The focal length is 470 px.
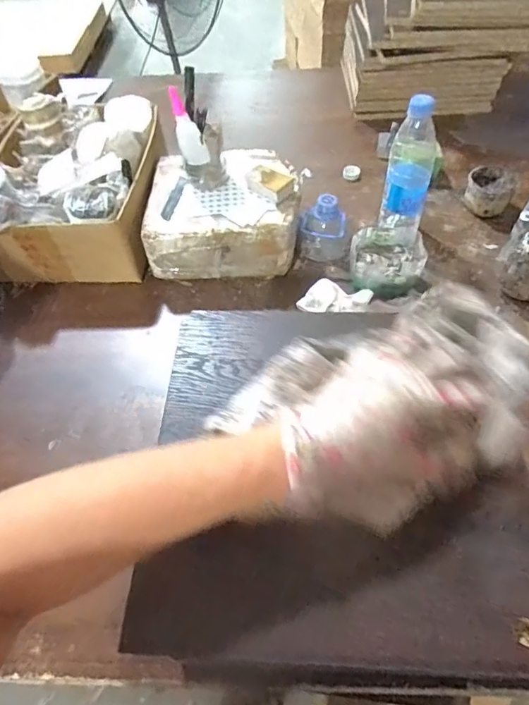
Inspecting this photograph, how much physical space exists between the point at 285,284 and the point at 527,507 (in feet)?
1.58

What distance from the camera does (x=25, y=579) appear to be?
9.55 inches

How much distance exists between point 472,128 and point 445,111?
69 millimetres

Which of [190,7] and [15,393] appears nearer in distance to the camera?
[15,393]

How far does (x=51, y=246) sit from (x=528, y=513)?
0.67 meters

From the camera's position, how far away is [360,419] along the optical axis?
308 mm

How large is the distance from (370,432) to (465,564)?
0.12 meters

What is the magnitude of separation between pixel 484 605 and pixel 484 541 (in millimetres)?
39

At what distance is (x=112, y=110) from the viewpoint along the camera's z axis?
776 mm

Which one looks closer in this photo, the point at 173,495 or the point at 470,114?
the point at 173,495

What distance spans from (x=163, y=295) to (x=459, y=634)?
57.8cm

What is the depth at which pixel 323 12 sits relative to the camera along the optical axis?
168.1 centimetres

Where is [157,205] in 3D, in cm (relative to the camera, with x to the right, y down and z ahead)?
(-15.9, -21.9, 69.9)

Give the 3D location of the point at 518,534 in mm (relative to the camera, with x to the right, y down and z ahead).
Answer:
(175, 125, 323)

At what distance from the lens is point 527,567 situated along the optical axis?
31.2 cm

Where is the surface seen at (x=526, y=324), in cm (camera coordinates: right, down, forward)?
(36.4, -3.9, 65.2)

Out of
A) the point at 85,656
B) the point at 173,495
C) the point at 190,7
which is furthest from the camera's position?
the point at 190,7

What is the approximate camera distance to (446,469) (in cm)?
32.7

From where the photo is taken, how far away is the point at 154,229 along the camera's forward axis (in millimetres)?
669

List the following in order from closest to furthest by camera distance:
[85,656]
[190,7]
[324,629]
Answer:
[324,629]
[85,656]
[190,7]

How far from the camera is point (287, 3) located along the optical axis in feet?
7.09

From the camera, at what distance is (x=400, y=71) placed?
899 millimetres

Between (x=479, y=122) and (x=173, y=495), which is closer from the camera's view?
(x=173, y=495)
